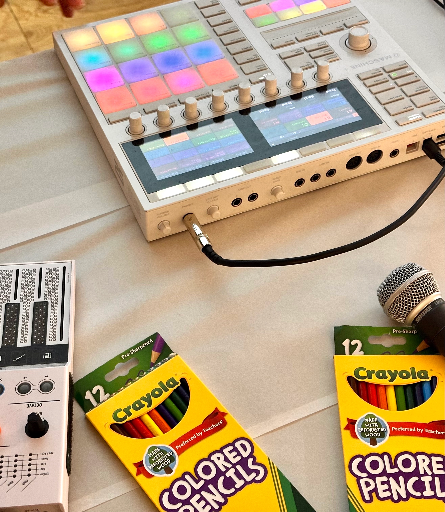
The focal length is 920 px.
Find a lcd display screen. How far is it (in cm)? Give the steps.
Pixel: (195, 148)
Edges: (146, 159), (244, 137)
Apparent size = √((244 − 146)² + (159 − 137)²) = 100 px
Physical size ≈ 9.2 cm
Distance = focal length × physical size / apparent size = 920 × 9.2 / 100 = 84.6 cm
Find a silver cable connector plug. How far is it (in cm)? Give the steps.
Pixel: (196, 231)
Edges: (186, 214), (204, 245)
Apparent size = √((204 − 186)² + (245 − 214)²) = 36 px
Physical size ≈ 3.2 cm
Distance = focal length × physical size / apparent size = 920 × 3.2 / 36 = 81.8 cm
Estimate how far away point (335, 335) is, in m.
0.780
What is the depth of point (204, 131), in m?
0.855
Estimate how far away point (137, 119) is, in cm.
84.0
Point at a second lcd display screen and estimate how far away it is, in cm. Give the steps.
Pixel: (304, 116)
Edges: (257, 127), (351, 106)
Apparent size = √((351 − 257)² + (127 − 106)²) = 96 px
Physical size ≈ 9.1 cm
Distance = focal length × physical size / apparent size = 920 × 9.1 / 96 = 87.2 cm
